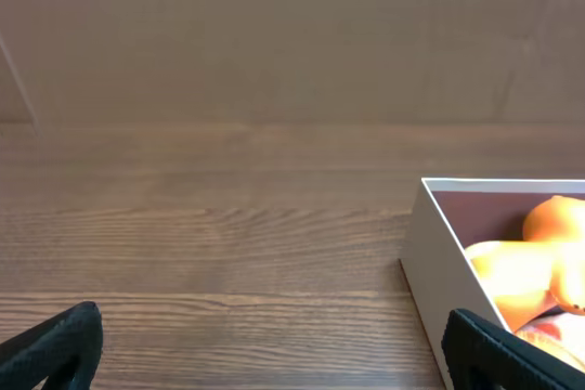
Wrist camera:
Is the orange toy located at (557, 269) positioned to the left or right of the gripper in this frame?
right

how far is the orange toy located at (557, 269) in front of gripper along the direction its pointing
about 10.8 centimetres

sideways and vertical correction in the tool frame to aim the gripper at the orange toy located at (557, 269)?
17.9 centimetres right; 6.7 centimetres down

